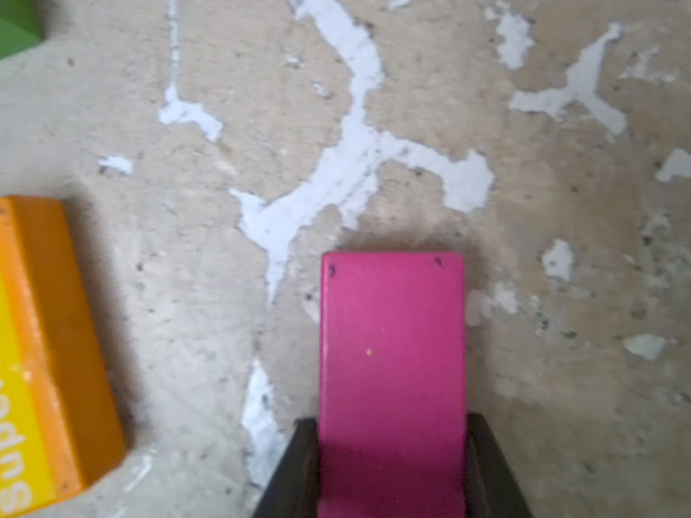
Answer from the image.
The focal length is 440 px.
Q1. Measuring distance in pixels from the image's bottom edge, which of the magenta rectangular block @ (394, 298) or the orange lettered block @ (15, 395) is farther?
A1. the magenta rectangular block

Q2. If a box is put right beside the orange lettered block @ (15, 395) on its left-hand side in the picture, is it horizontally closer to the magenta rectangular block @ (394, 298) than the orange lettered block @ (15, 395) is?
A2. no

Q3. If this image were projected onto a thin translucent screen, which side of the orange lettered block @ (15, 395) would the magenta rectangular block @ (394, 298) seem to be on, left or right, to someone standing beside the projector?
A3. right

